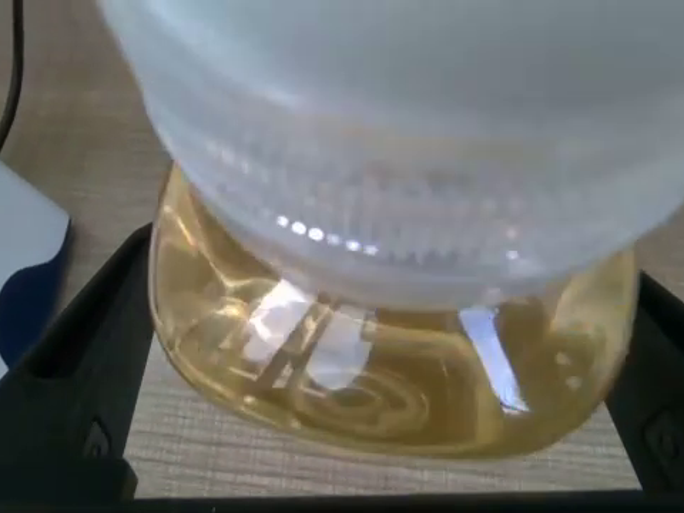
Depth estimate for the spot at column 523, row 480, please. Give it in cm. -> 16.3 centimetres
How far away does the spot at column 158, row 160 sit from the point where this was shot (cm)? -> 21.7 centimetres
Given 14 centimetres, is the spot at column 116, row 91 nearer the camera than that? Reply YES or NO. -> NO
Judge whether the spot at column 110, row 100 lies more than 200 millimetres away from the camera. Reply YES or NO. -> YES
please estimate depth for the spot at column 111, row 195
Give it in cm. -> 21.0 centimetres
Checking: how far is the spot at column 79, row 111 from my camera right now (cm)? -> 23.4 centimetres
